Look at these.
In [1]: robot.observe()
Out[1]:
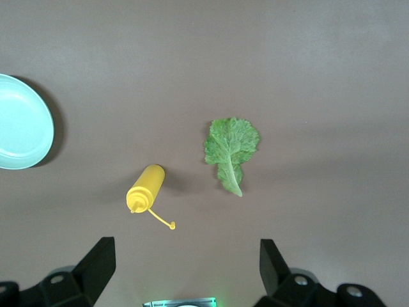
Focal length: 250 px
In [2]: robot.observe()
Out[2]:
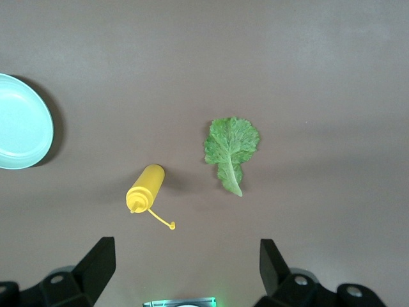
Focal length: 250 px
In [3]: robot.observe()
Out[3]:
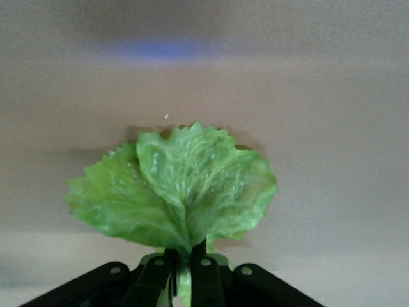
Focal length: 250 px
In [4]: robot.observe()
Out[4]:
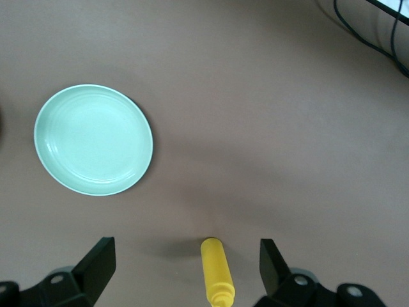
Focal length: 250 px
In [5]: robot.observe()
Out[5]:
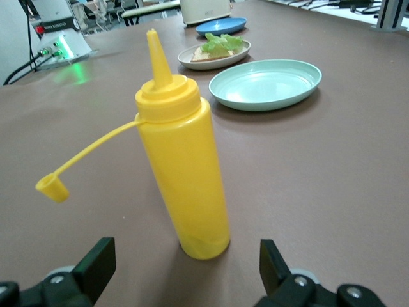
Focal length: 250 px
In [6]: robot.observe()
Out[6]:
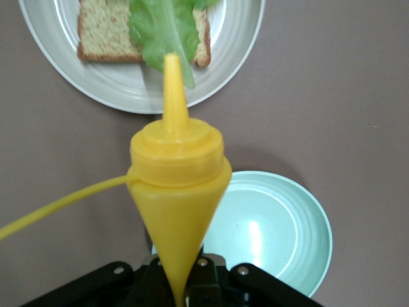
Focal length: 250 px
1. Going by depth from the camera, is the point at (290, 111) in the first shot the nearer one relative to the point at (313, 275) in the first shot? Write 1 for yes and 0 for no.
1
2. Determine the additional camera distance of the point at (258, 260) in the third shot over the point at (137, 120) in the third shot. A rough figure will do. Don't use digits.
ninety-five millimetres
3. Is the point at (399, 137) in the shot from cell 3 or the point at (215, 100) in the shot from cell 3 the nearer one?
the point at (215, 100) in the shot from cell 3
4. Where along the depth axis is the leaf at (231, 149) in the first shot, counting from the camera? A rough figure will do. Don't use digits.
five hundred twenty-six millimetres
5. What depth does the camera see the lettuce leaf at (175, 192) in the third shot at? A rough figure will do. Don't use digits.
one hundred twenty-one millimetres
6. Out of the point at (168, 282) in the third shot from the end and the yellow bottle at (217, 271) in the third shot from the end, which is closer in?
the yellow bottle at (217, 271) in the third shot from the end
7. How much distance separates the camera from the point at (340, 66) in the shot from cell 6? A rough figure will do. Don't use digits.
two hundred fifty-seven millimetres
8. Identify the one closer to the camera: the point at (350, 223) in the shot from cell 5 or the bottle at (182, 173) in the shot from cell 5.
the bottle at (182, 173) in the shot from cell 5
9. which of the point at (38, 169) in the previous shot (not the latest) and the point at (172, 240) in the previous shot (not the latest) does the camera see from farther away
the point at (38, 169) in the previous shot (not the latest)
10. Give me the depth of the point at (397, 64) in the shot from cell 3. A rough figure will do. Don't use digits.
one hundred two millimetres
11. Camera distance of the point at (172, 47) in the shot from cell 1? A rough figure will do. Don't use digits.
four hundred ninety millimetres
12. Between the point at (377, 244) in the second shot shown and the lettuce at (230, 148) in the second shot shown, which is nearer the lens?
the lettuce at (230, 148) in the second shot shown
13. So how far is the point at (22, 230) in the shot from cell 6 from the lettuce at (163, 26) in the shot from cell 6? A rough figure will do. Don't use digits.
two hundred sixty millimetres
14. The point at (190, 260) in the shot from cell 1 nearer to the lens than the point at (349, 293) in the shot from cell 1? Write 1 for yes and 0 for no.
0
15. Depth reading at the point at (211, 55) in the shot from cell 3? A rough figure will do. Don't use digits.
ninety-four millimetres
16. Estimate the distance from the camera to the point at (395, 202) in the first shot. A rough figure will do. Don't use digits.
five hundred eighty-nine millimetres
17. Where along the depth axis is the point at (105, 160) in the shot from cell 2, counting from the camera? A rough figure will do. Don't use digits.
five hundred fifty-two millimetres
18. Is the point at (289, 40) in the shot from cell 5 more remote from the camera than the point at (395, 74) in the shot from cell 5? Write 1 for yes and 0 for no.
1
